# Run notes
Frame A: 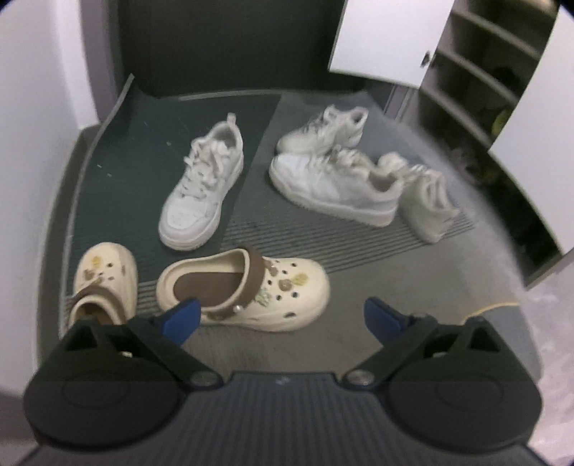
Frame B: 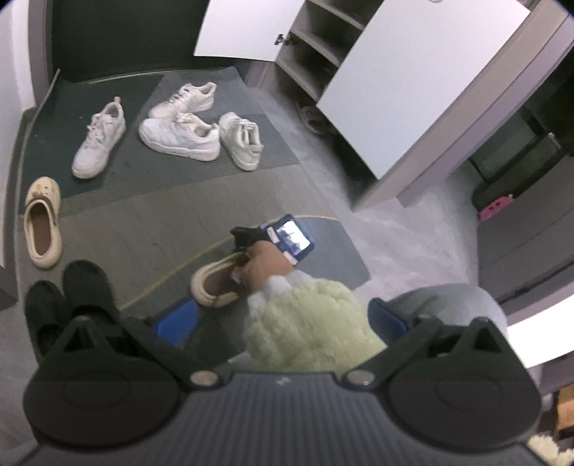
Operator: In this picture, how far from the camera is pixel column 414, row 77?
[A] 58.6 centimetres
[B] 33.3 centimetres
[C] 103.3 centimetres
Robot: [A] 58.6 centimetres
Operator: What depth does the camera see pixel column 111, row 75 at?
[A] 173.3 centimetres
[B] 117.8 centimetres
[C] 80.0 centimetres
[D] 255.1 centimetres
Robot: [C] 80.0 centimetres
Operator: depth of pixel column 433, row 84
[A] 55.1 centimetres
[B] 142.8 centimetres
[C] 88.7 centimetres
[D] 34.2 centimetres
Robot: [A] 55.1 centimetres
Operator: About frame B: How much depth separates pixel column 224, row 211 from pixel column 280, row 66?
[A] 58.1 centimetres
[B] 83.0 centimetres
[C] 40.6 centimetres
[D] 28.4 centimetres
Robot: [D] 28.4 centimetres
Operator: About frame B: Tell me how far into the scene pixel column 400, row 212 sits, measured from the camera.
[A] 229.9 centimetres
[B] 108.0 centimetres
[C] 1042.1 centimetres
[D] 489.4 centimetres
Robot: [B] 108.0 centimetres
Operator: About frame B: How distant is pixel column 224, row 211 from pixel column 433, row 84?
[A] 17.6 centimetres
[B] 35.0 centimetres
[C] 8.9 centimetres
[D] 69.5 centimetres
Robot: [D] 69.5 centimetres
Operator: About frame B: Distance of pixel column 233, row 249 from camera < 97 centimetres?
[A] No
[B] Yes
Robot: [B] Yes
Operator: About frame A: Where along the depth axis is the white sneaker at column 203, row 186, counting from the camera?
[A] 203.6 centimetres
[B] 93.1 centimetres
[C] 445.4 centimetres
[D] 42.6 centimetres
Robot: [D] 42.6 centimetres
